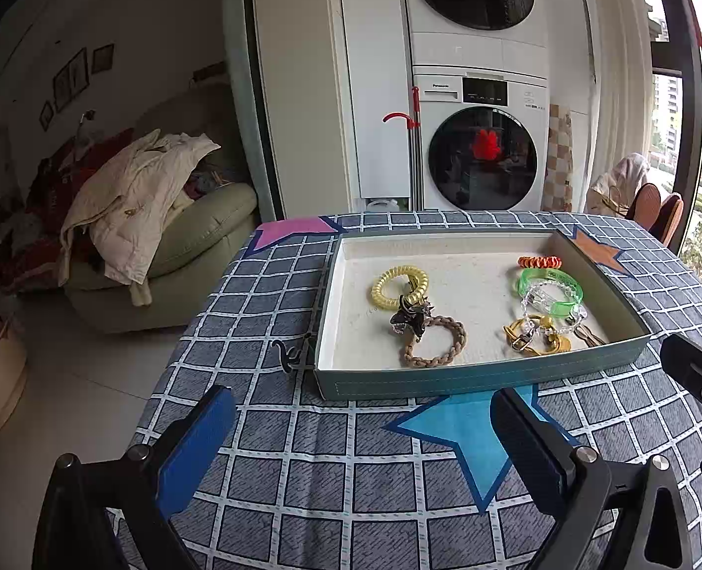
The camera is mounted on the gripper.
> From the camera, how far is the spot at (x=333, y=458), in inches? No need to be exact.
7
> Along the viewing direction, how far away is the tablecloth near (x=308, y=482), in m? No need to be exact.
0.16
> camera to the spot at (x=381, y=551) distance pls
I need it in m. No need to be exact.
0.12
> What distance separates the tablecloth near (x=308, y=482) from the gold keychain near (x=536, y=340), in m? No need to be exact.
0.22
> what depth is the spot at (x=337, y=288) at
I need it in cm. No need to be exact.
31
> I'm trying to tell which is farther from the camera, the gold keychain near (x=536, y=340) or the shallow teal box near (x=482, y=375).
gold keychain
